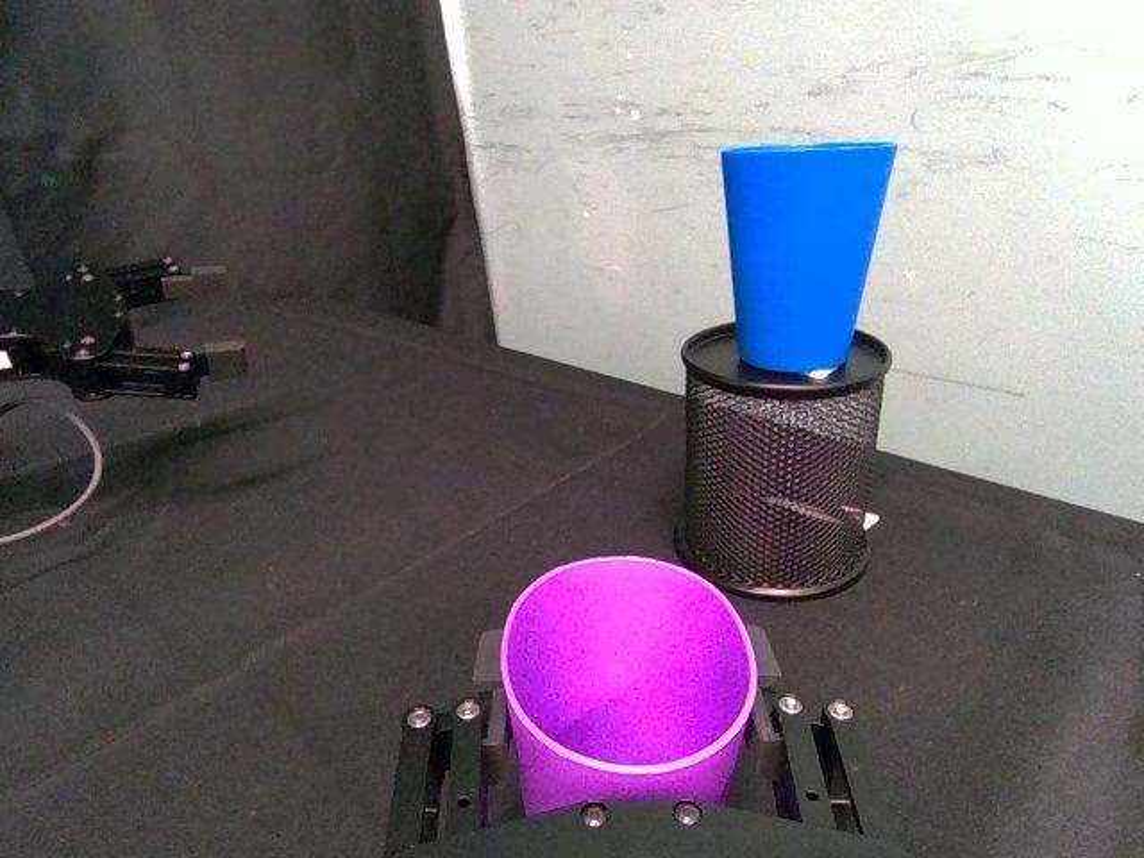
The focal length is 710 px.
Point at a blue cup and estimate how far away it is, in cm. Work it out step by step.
Location: (805, 204)
Edge pixels: (809, 145), (817, 368)
Apparent size = √((817 − 809)² + (368 − 145)²) = 223 px
Actual size ≈ 8.4 cm
Depth = focal length × actual size / apparent size = 710 × 8.4 / 223 = 26.7 cm
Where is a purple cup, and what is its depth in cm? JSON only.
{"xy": [626, 653], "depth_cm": 16.8}
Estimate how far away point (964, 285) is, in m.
0.604
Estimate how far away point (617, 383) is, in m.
0.546
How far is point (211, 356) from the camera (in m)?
0.353
